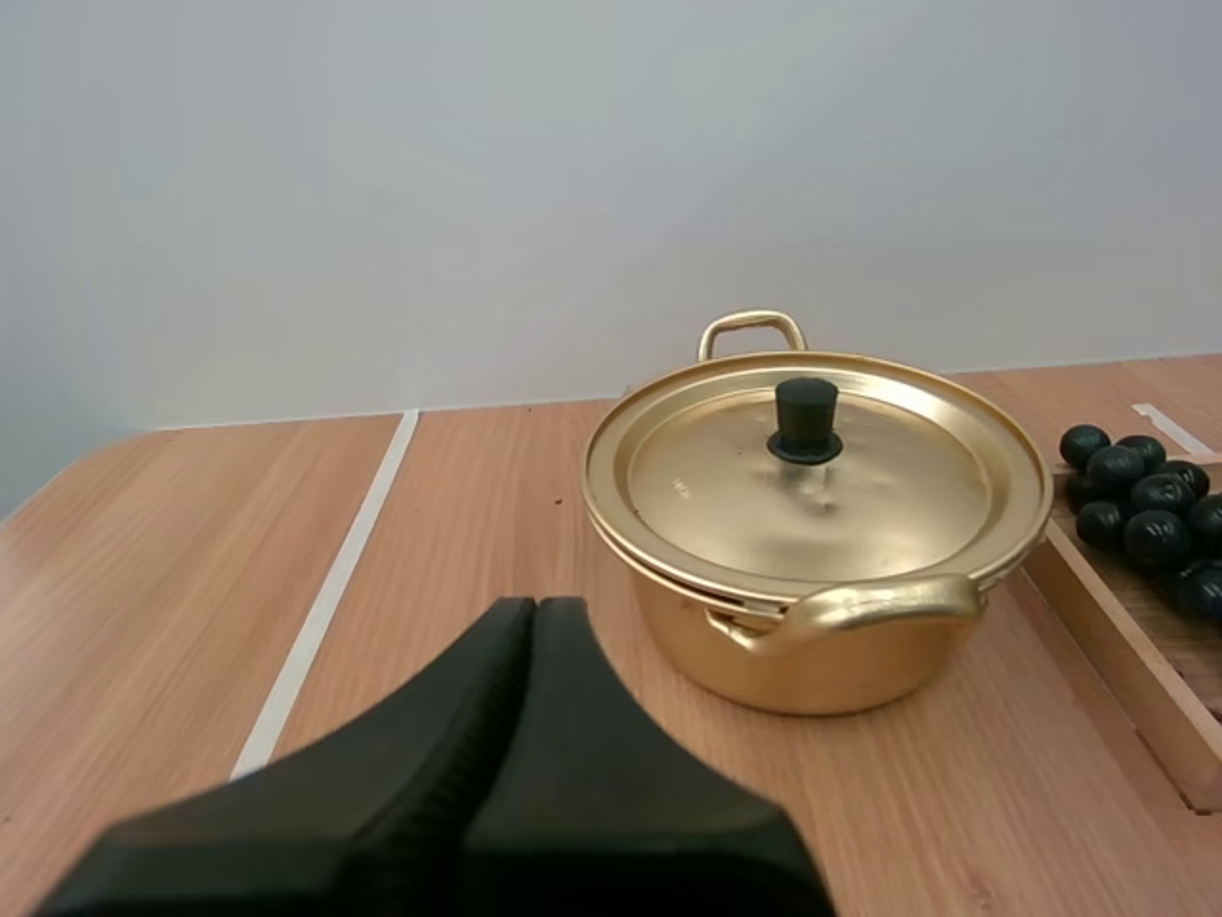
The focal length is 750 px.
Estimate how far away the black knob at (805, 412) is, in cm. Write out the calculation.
True span ~ 3.2 cm
Endpoints: (805, 377), (805, 465)
Span in the image = 465 - 377 = 88 px
Depth = focal length * true span / span in the image = 750 * 3.2 / 88 = 27.3 cm
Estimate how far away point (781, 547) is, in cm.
23.8
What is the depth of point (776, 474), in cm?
26.5
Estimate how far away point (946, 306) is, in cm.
46.7
